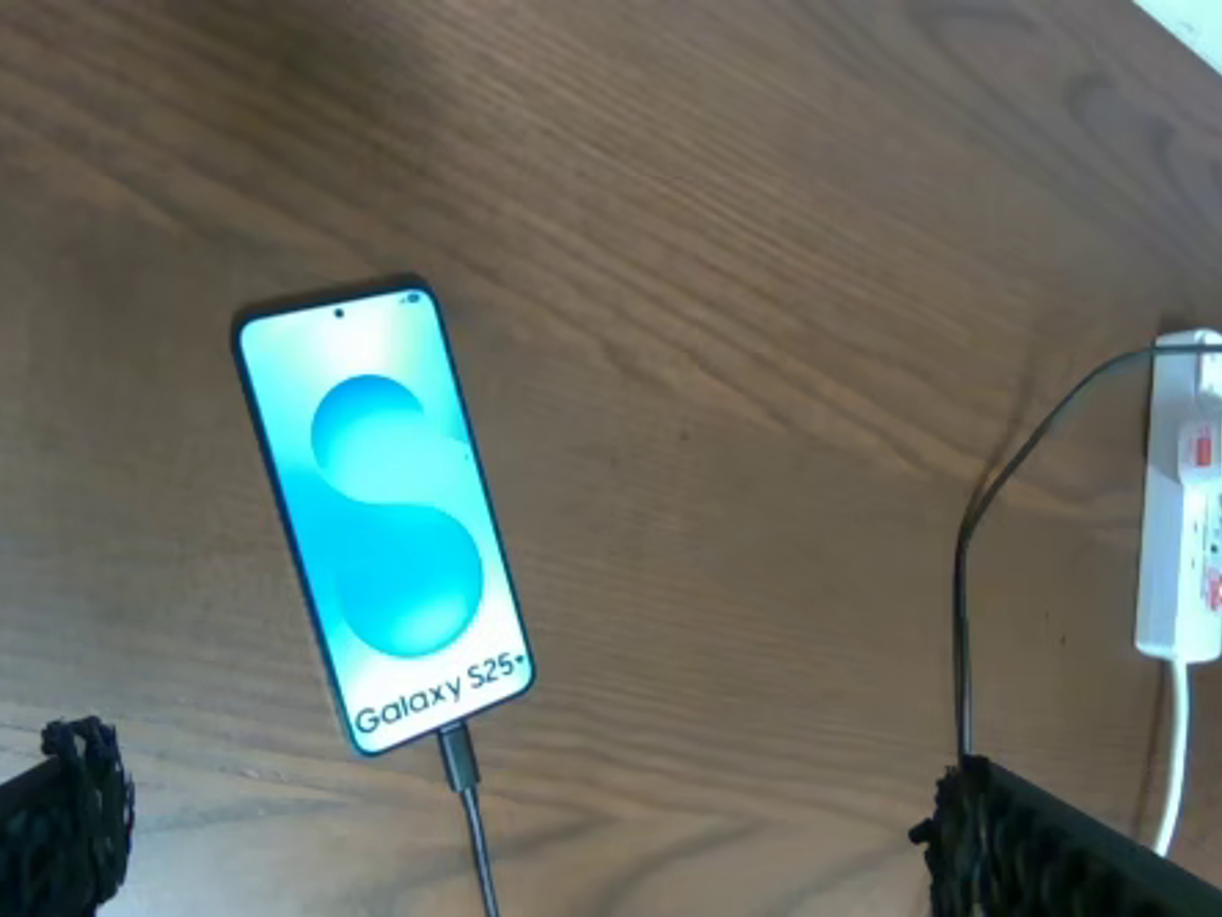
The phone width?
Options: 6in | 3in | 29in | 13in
3in
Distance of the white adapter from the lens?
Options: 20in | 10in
20in
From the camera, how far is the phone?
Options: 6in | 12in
12in
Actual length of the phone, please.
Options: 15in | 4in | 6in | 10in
6in
